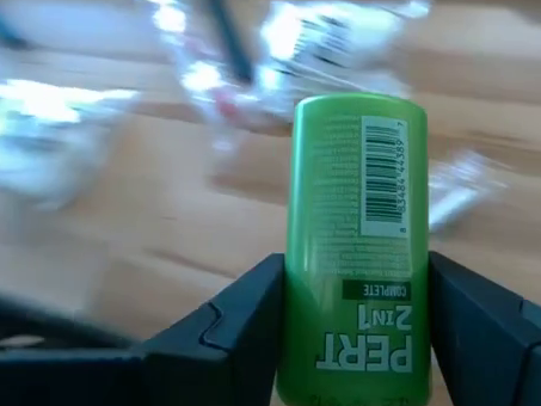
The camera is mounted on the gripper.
Work out how much farther the spot at pixel (16, 244) lies from the camera than the spot at pixel (340, 121) does.
(A) 6.9 inches
(B) 3.0 inches
(C) 4.5 inches
(D) 2.0 inches
Answer: A
So how far away from us is the spot at pixel (374, 331) in this picture?
(A) 1.7 inches
(B) 6.3 inches
(C) 12.0 inches
(D) 3.3 inches
Answer: D
How far is the spot at pixel (12, 10) from me, looking through this camera?
(A) 128.2 inches
(B) 30.6 inches
(C) 15.0 inches
(D) 62.7 inches
Answer: C
Judging from the image, how far is the spot at pixel (340, 121) from the spot at pixel (374, 331)?
(A) 2.0 inches
(B) 1.2 inches
Answer: A
